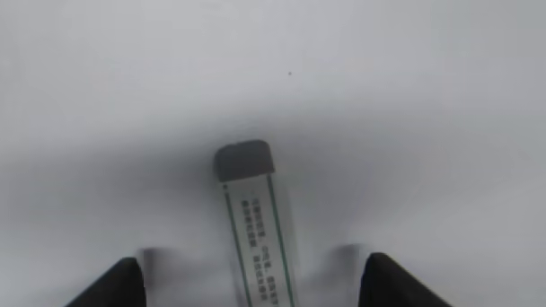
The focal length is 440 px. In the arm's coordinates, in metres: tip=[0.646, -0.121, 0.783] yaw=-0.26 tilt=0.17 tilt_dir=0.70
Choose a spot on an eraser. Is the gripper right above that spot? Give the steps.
Eraser: at (260, 277)
Where the gripper would land: (256, 291)
Gap right in the image: about 0.002 m
Gap up in the image: about 0.006 m
Image right, in the arm's axes = (cos(yaw), sin(yaw)) = (cos(-0.26), sin(-0.26)) = (0.966, -0.257)
Image up, in the arm's axes = (-sin(yaw), cos(yaw)) = (0.257, 0.966)
Move = gap right * image right + gap up * image up = 0.002 * (0.966, -0.257) + 0.006 * (0.257, 0.966) = (0.003, 0.005) m
Goal = tip + move = (0.646, -0.121) + (0.003, 0.005) = (0.649, -0.116) m
Length of the move = sqrt(0.003^2 + 0.005^2) = 0.006 m
Lined up (within 0.02 m)? 0.006 < 0.02, so yes
